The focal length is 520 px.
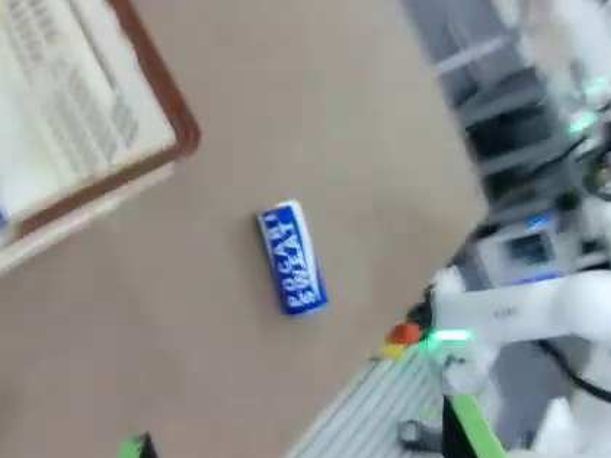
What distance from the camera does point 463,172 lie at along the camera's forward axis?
1.082 meters

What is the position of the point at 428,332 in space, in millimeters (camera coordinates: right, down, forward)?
(252, 207, 1035)

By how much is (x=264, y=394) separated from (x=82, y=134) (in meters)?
0.355

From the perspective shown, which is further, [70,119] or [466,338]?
[466,338]

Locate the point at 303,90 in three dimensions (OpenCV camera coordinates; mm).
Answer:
(-2, -204, 757)

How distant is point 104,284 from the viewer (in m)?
0.482

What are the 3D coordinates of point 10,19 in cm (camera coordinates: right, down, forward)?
(-27.6, -20.7, 42.2)

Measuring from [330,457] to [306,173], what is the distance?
0.461m

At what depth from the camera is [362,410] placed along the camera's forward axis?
34.94 inches

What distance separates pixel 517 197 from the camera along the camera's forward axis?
2.990 meters

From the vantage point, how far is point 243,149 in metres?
0.650

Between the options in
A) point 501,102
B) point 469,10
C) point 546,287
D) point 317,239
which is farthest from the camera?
point 469,10

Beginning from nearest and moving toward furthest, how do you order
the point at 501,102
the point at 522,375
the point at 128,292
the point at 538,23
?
the point at 128,292 < the point at 538,23 < the point at 501,102 < the point at 522,375

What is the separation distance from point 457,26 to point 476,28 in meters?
0.392

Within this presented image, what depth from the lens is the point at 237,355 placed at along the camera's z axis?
1.889 feet

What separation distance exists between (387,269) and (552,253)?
2.542m

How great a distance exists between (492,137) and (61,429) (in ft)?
10.226

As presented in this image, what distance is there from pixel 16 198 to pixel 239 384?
0.312 metres

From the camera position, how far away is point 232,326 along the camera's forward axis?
580 millimetres

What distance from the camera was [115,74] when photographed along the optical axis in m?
0.359

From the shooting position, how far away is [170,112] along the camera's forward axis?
34.1cm

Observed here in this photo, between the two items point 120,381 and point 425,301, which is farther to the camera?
point 425,301

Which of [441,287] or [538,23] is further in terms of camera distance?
[538,23]
